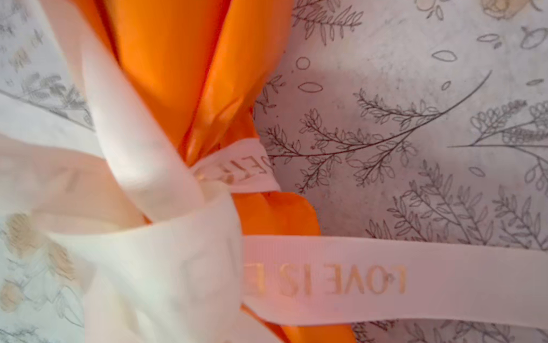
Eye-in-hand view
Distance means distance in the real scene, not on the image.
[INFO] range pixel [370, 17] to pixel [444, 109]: 2 in
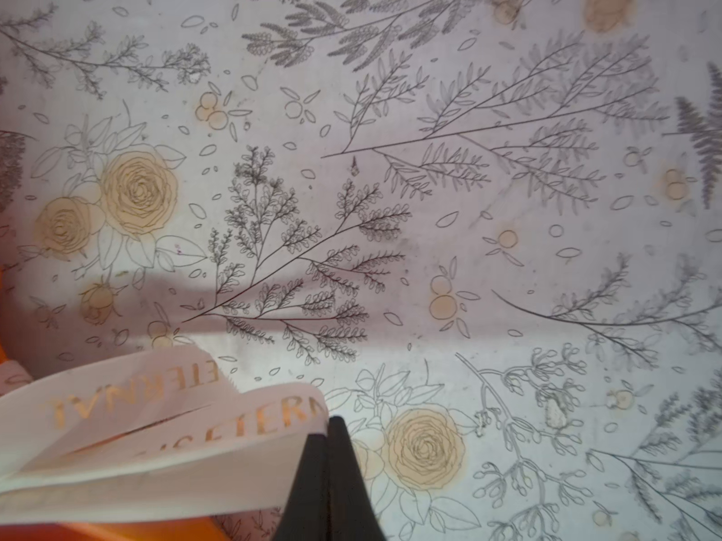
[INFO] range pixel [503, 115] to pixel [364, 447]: 6 in
